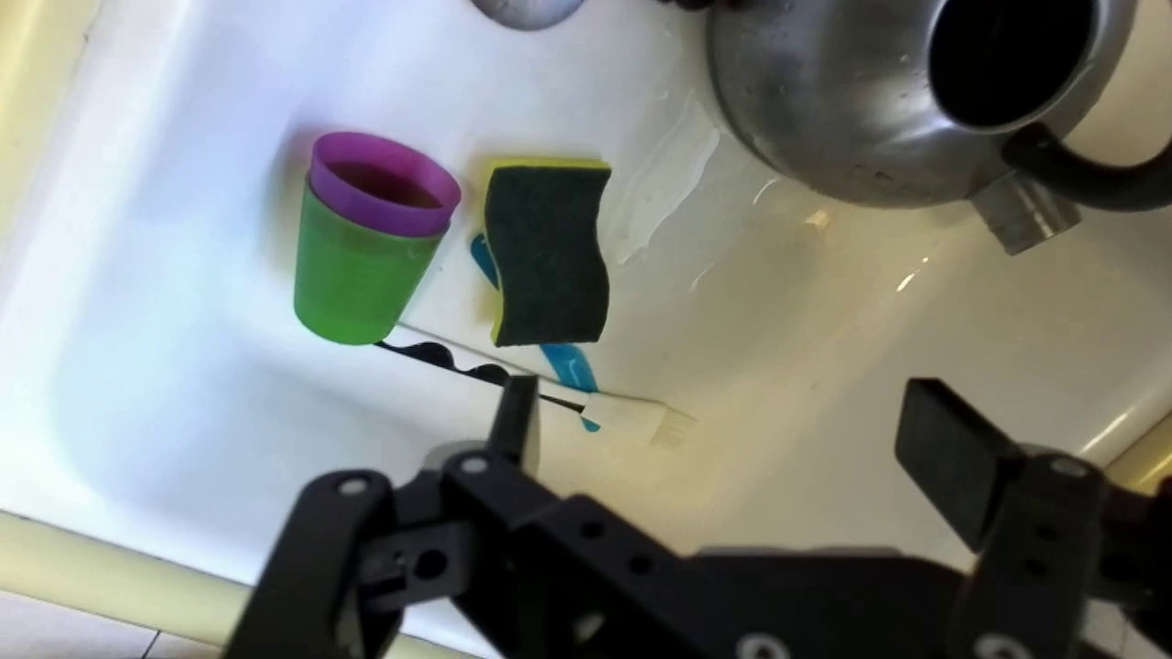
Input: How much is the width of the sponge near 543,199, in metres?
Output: The sponge near 543,199 is approximately 0.067 metres in width.
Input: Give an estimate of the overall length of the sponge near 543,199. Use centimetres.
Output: In real life, the sponge near 543,199 is about 11.9 centimetres long.
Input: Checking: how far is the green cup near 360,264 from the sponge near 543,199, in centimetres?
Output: The straight-line distance between the green cup near 360,264 and the sponge near 543,199 is 11.2 centimetres.
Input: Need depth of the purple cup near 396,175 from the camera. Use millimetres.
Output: The distance between the lens and the purple cup near 396,175 is 386 millimetres.
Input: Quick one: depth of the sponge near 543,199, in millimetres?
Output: The camera sees the sponge near 543,199 at a depth of 393 millimetres.
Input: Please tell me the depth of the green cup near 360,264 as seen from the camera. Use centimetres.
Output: In camera coordinates, the green cup near 360,264 has a depth of 34.3 centimetres.
